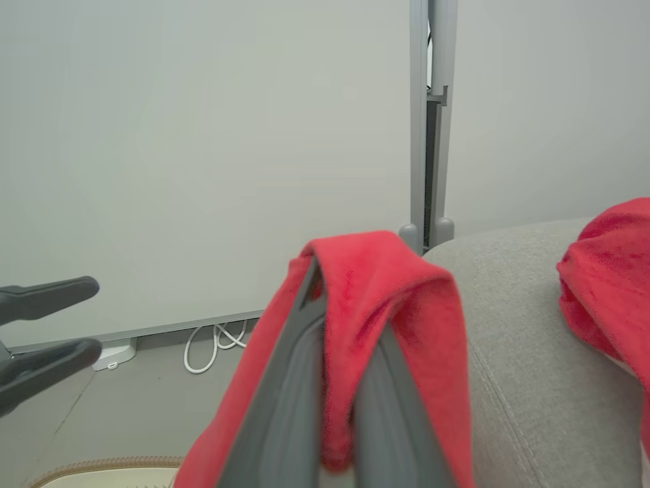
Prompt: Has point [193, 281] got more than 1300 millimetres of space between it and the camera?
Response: no

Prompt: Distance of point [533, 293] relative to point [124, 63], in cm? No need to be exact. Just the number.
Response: 63

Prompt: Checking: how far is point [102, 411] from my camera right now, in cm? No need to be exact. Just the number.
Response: 67

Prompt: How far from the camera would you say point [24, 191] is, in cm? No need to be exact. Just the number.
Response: 59

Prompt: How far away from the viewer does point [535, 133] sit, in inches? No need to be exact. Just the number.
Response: 24

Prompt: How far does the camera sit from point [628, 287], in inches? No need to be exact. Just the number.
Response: 8

